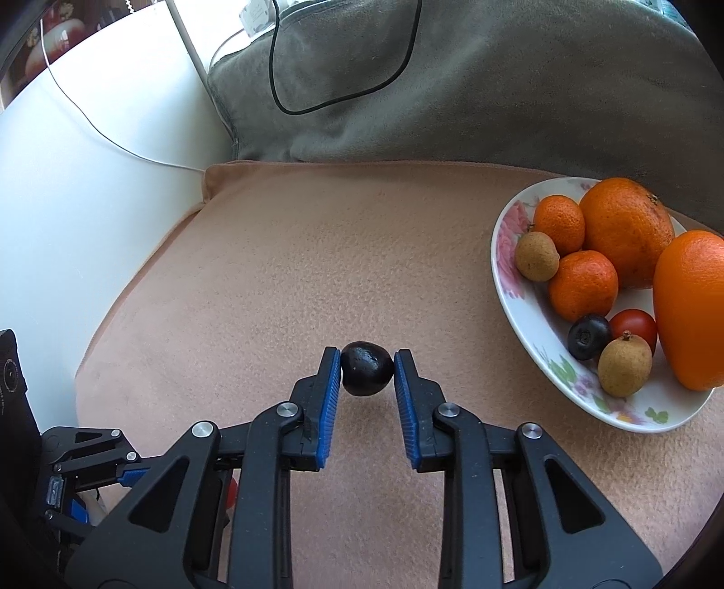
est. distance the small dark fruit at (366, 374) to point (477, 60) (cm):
21.4
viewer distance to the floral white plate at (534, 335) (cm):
10.4
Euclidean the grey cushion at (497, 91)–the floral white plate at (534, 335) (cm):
17.0
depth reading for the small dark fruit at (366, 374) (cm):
11.7
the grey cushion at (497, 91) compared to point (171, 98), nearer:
grey cushion at (497, 91)
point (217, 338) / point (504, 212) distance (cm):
22.3
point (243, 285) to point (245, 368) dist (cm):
8.3
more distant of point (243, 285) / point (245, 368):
point (243, 285)
